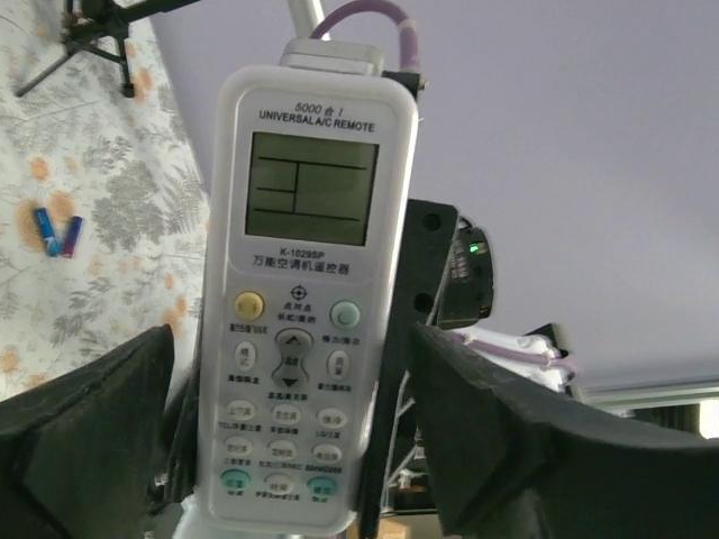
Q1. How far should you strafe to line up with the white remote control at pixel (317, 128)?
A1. right by 6 mm

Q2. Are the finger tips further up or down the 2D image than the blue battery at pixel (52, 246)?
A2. down

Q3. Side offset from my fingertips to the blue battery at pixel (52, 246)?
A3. left by 216 mm

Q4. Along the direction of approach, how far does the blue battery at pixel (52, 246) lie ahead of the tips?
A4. 207 mm

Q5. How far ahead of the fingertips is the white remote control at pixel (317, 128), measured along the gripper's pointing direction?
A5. 19 mm

